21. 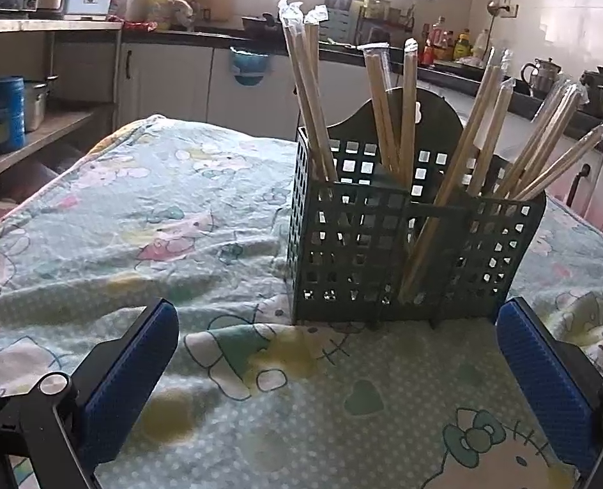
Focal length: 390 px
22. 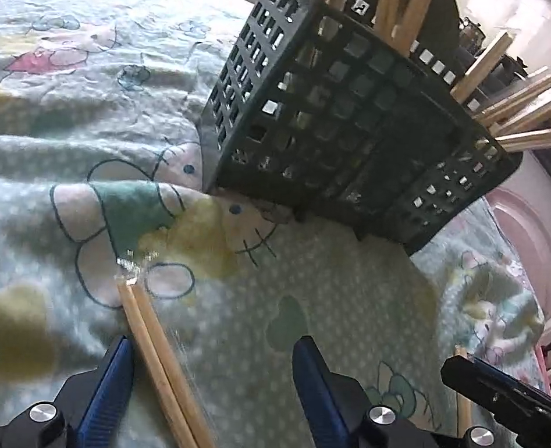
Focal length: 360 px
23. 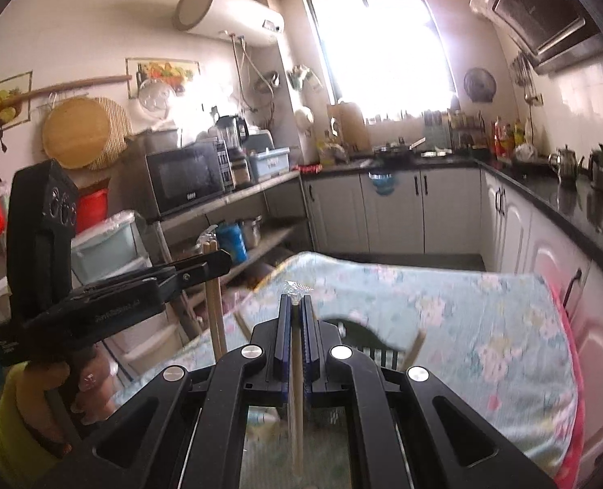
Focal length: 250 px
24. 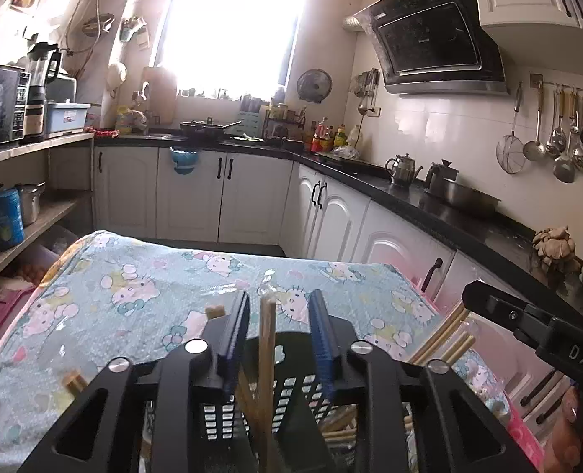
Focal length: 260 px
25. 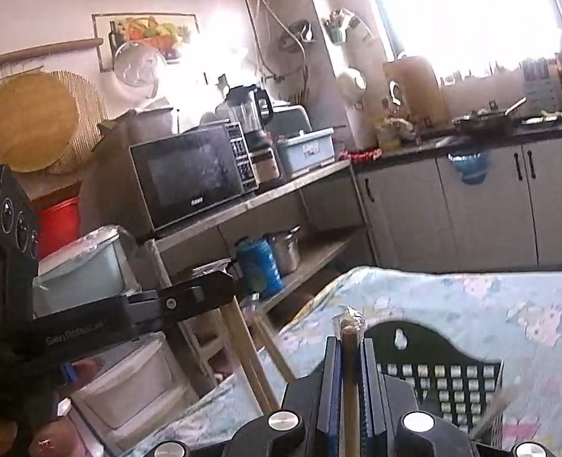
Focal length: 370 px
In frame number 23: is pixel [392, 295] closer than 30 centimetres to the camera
no
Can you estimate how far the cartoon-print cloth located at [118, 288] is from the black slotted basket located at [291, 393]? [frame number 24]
Approximately 34.4 centimetres.
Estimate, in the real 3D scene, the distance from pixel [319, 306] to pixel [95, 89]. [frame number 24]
I'd say 196.9 centimetres.
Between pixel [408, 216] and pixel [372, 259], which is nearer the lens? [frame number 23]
That's pixel [408, 216].
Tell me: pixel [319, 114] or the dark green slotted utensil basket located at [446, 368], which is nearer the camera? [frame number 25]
The dark green slotted utensil basket located at [446, 368] is in front.
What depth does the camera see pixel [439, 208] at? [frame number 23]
Its depth is about 143.0 centimetres.
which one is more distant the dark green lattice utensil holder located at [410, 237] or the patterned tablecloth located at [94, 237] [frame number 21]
the patterned tablecloth
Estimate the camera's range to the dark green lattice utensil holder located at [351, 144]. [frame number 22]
Estimated at 17.1 centimetres.
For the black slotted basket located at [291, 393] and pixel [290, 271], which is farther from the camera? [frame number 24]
pixel [290, 271]
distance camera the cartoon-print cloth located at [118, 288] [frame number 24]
Approximately 35.7 centimetres.
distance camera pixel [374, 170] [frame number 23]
I'd say 150.9 centimetres.
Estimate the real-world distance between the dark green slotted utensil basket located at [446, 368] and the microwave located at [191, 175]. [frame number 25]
Roughly 101.3 centimetres in a straight line.
